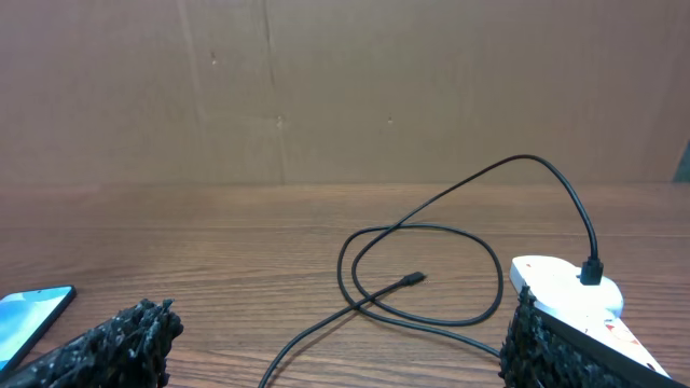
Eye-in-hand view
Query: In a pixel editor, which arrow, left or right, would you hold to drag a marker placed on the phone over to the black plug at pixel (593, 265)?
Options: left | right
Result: right
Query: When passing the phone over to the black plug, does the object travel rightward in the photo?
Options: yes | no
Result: yes
